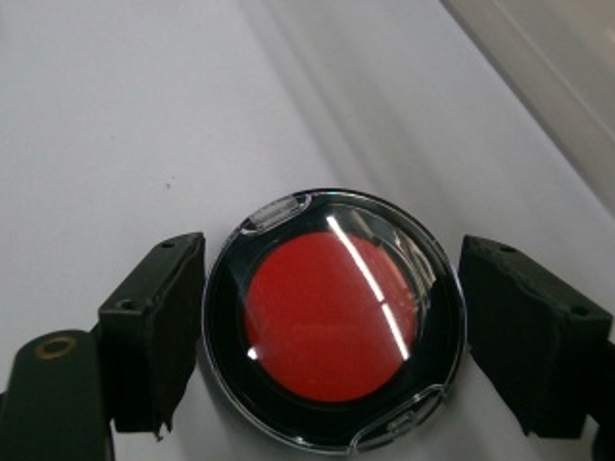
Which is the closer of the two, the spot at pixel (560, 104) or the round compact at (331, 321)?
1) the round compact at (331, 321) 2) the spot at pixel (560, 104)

1)

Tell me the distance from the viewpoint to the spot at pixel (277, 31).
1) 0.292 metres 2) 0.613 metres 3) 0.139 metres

3)

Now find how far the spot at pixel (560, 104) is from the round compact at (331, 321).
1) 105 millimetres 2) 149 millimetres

1)

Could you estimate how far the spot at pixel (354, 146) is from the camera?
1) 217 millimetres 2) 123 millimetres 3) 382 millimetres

2)

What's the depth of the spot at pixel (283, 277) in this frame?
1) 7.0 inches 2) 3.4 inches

2)

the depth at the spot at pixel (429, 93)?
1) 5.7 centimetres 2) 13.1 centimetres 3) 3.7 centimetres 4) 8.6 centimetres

2)

